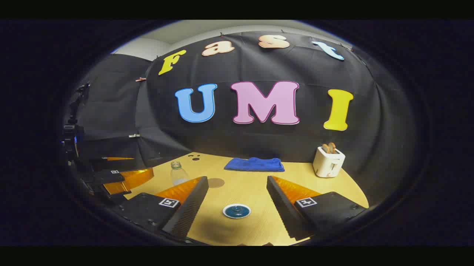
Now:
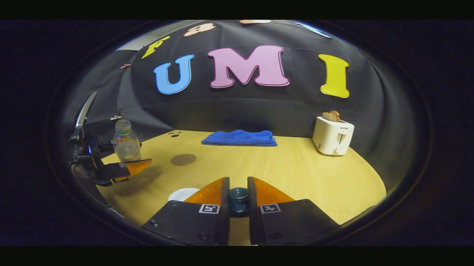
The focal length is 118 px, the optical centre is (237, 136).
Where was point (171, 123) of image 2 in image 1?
[189, 146]
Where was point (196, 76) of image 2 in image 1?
[218, 108]
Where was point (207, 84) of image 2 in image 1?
[230, 118]
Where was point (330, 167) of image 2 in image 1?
[324, 188]
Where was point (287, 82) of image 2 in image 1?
[297, 121]
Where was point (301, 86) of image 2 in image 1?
[308, 122]
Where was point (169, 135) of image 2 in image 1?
[189, 158]
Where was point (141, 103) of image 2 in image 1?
[159, 123]
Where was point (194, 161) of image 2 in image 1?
[223, 184]
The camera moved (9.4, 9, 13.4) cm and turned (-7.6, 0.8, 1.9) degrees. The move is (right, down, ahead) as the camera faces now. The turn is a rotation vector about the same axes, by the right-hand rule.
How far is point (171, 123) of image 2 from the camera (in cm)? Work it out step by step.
Same point in image 1: (189, 146)
Lens distortion: too large to triangulate
Estimated depth ≈ 75.0 cm
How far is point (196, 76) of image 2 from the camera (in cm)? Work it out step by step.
Same point in image 1: (218, 108)
Lens distortion: too large to triangulate
Estimated depth ≈ 54.8 cm
